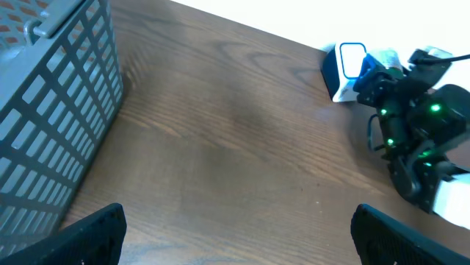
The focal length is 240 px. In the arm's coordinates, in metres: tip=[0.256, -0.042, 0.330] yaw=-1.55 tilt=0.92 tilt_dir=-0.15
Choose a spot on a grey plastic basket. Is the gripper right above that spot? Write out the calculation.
Grey plastic basket: at (61, 81)
Spot straight below the gripper: (191, 238)
Offset right in the picture ~ -0.152 m
Offset up in the picture ~ 0.137 m
Picture right, in the arm's axes = (cos(yaw), sin(yaw)) = (cos(-1.55), sin(-1.55)) = (0.021, -1.000)
Picture up, in the arm's axes = (-sin(yaw), cos(yaw)) = (1.000, 0.021)
Move = offset right * picture right + offset up * picture up = -0.152 * (0.021, -1.000) + 0.137 * (1.000, 0.021) = (0.134, 0.155) m
Target = tip + move = (0.256, -0.042) + (0.134, 0.155) = (0.390, 0.113) m
Distance to move = sqrt(0.134**2 + 0.155**2) = 0.205 m
Lined up (within 0.02 m)? 0.205 >= 0.02, so no
